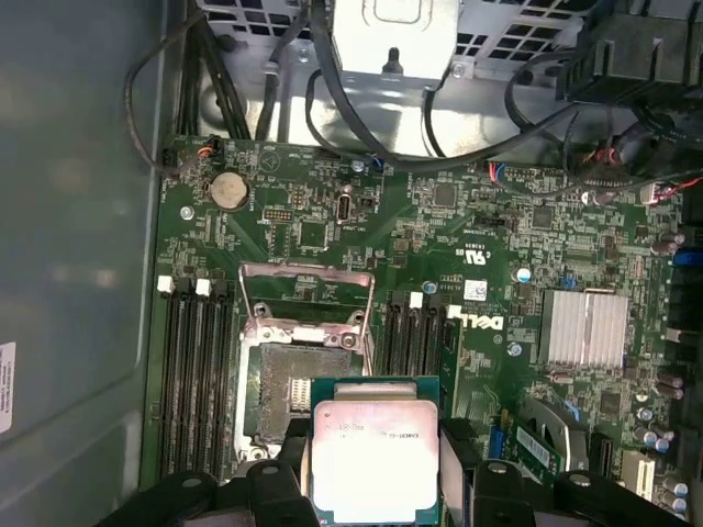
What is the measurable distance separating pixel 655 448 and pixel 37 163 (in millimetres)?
345

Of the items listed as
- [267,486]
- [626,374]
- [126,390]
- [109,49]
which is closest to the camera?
[267,486]

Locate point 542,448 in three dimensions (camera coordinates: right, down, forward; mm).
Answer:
(90, 84, 202)

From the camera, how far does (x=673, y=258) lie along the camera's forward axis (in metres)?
0.257

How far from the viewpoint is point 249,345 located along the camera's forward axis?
0.820ft

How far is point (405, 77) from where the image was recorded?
17.1 centimetres

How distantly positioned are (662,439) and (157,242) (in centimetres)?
32.2

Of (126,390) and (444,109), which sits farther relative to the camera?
(444,109)

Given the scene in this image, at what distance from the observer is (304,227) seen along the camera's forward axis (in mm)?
251

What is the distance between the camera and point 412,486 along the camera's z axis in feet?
0.489

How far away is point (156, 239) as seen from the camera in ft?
0.822

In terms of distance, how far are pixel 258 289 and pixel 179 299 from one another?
1.73 inches

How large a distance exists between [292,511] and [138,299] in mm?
185

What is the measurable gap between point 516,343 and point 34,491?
0.242 m

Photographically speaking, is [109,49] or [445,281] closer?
[109,49]

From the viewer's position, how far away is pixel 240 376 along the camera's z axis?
25.0 centimetres

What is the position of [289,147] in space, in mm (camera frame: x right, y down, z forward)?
(-35, -70, 250)

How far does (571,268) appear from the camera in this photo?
0.256 meters

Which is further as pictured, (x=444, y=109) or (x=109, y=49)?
(x=444, y=109)

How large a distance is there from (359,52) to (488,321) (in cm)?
16.4

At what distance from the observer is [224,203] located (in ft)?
0.798

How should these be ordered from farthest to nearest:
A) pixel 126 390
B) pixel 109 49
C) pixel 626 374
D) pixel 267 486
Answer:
pixel 626 374 → pixel 126 390 → pixel 109 49 → pixel 267 486

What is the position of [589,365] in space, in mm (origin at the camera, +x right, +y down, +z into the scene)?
(139, 55, 251)
